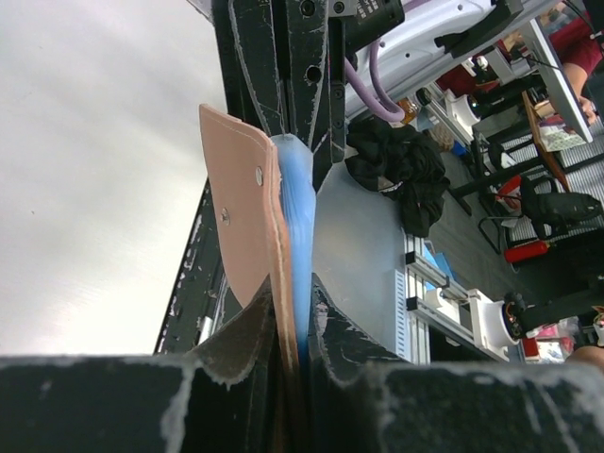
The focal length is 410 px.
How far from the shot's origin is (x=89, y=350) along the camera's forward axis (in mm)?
411

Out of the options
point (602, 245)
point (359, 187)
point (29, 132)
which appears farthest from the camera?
point (602, 245)

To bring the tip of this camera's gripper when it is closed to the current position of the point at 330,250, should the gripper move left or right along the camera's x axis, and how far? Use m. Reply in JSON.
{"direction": "right", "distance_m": 0.056}

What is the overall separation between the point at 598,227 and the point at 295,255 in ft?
15.64

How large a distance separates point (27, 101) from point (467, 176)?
4.49m

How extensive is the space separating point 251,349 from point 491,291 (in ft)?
13.35

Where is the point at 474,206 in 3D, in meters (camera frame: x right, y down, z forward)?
(1.760, -0.208, 4.186)

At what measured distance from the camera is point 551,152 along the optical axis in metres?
3.38

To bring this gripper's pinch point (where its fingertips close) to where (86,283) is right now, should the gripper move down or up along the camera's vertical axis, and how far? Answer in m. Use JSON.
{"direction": "down", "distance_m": 0.042}

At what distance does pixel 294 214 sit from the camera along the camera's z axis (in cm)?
11.5

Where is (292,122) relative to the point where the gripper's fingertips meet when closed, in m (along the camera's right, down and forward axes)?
(-0.001, -0.072, 0.060)

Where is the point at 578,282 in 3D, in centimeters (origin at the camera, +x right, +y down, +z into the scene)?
(284.2, 57.9, 420.1)

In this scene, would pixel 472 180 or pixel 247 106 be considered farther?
pixel 472 180

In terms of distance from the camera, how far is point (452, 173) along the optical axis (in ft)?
13.57

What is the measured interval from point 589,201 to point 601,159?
47.2 cm

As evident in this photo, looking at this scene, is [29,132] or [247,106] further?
[29,132]

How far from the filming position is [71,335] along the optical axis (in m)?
0.40

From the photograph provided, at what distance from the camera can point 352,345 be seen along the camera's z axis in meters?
0.08

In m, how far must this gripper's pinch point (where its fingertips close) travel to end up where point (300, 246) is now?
0.04

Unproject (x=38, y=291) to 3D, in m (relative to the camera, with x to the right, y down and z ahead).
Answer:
(-0.261, 0.064, 0.397)

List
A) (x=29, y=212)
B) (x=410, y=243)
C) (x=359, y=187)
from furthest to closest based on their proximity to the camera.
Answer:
(x=410, y=243), (x=359, y=187), (x=29, y=212)

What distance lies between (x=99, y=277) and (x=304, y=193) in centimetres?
39.9

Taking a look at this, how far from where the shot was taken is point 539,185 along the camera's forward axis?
416.4cm

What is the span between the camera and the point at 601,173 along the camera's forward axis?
3909 mm

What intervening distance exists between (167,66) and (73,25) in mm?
134

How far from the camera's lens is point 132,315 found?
455 millimetres

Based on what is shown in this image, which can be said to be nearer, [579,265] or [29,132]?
[29,132]
